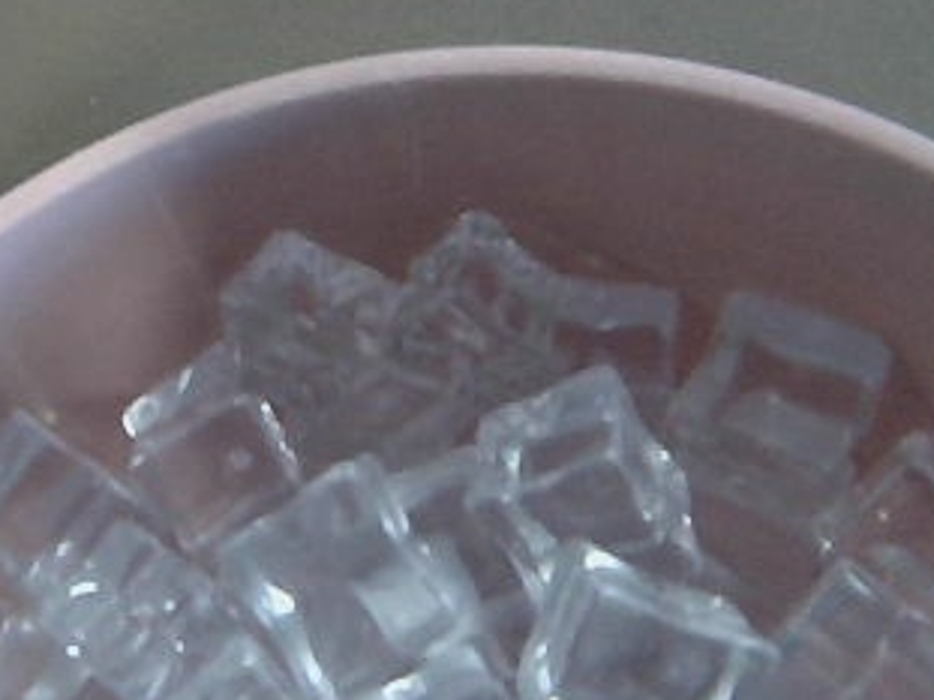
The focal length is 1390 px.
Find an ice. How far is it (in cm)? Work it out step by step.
Position in the image: (328, 575)
Edge pixels: (289, 505), (406, 668)
Apparent span = sqrt((406 - 289)^2 + (668 - 505)^2) = 201 px
Real span ≈ 2.6 cm
Distance = focal length * real span / apparent span = 1390 * 2.6 / 201 = 18.0 cm
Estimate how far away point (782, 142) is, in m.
0.157
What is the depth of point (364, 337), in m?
0.202
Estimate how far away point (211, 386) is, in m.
0.204
